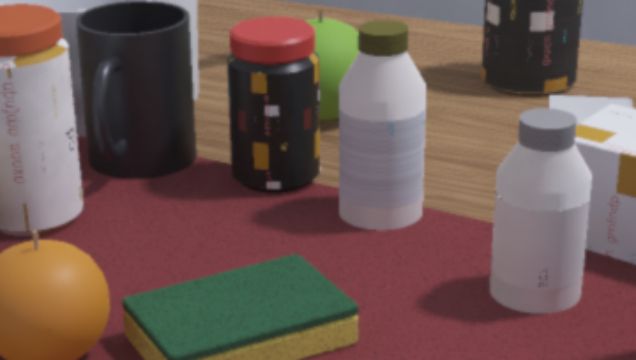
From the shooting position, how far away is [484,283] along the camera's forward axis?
79.3cm

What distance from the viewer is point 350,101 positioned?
32.76 inches

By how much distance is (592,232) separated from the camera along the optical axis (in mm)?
823

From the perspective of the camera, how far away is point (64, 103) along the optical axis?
0.834 m

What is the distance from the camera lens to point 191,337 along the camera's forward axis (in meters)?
0.692
